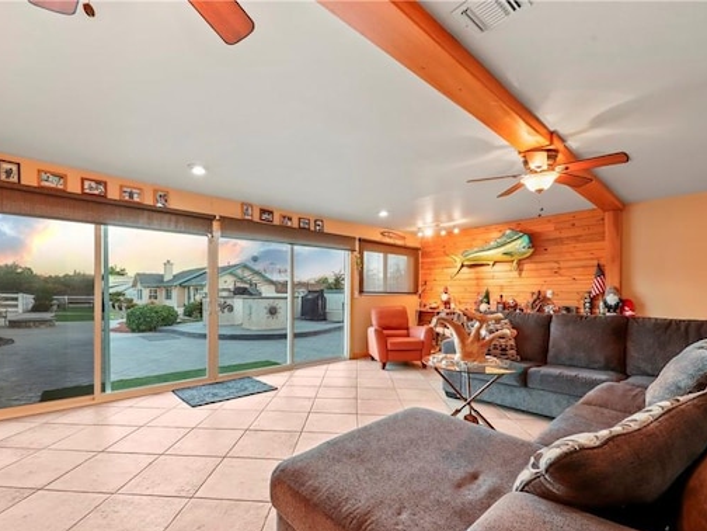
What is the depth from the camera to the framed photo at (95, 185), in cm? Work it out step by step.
Edges: (81, 185), (106, 188)
True size parallel to the image plane ≈ 24.7 cm
Size in the image = √((106 − 81)² + (188 − 185)²) = 25 px
Focal length ≈ 340 px
Depth = focal length × true size / size in the image = 340 × 24.7 / 25 = 335.9 cm
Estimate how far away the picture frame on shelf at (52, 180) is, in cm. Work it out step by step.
Edges: (38, 177), (66, 181)
True size parallel to the image plane ≈ 25.9 cm
Size in the image = √((66 − 38)² + (181 − 177)²) = 28 px
Depth = focal length × true size / size in the image = 340 × 25.9 / 28 = 314.5 cm
